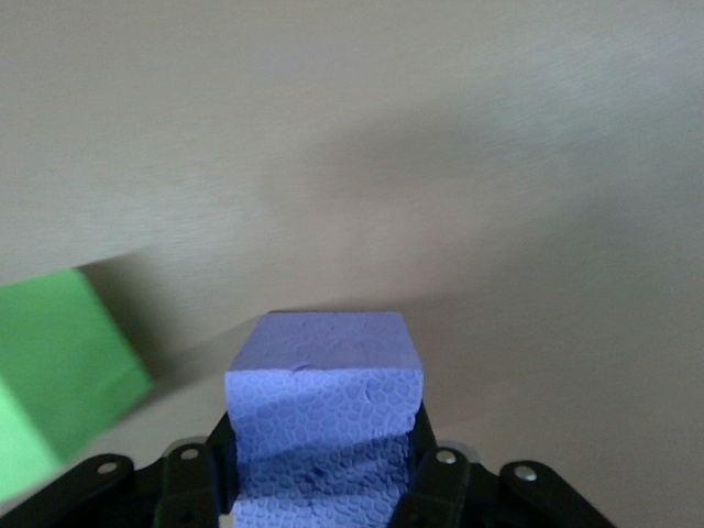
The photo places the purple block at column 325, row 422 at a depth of 0.13 m.
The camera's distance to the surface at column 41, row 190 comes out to 0.17 m.
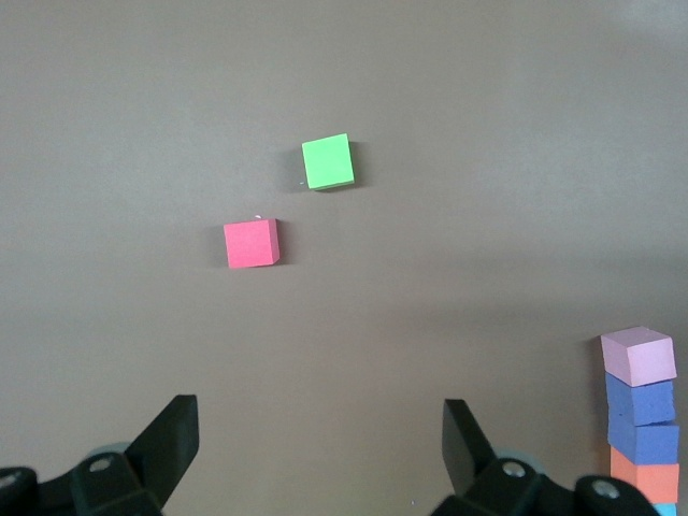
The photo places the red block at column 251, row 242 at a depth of 0.55 m.
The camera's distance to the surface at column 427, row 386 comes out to 0.64 m.
